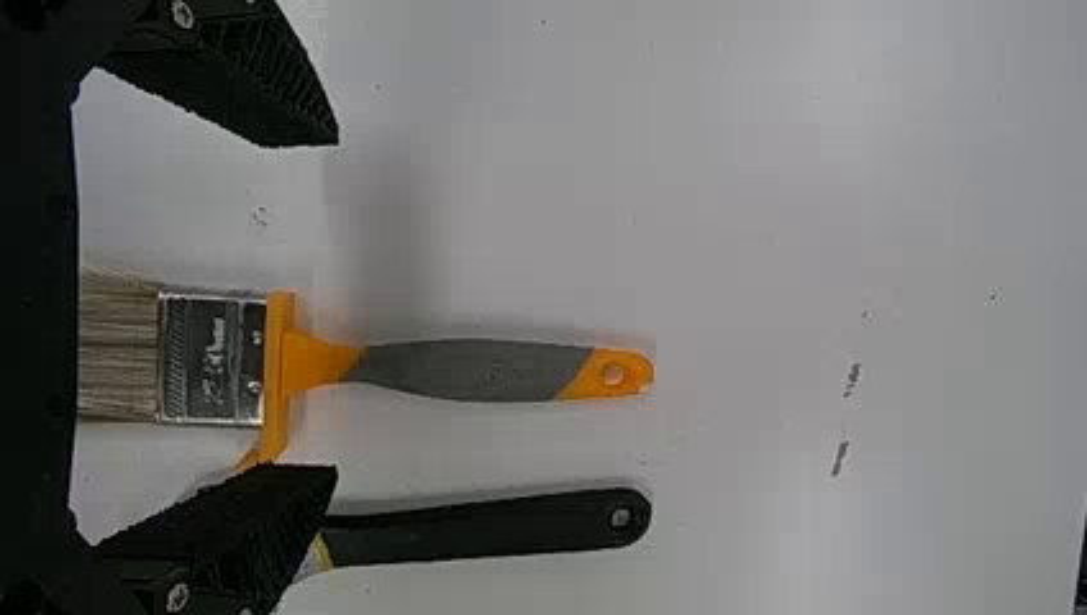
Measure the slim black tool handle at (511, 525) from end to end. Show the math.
Actual span ~ 12.8 cm
Edges: (327, 539), (649, 516)
Span in the image = sqrt((649 - 327)**2 + (539 - 516)**2) = 323 px
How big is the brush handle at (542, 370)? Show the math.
Actual span ~ 11.4 cm
Edges: (349, 370), (652, 370)
Span in the image = 652 - 349 = 303 px
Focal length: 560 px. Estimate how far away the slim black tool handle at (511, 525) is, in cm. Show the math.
Distance from the camera = focal length * actual span / span in the image = 560 * 12.8 / 323 = 22.2 cm
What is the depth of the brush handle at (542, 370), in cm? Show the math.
Distance from the camera = focal length * actual span / span in the image = 560 * 11.4 / 303 = 21.1 cm
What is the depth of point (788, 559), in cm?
25.2
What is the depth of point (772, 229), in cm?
23.3
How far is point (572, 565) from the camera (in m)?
0.235
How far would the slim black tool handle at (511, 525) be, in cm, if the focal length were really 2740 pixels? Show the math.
Distance from the camera = focal length * actual span / span in the image = 2740 * 12.8 / 323 = 108.6 cm
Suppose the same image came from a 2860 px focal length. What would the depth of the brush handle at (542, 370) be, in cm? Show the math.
Distance from the camera = focal length * actual span / span in the image = 2860 * 11.4 / 303 = 107.6 cm
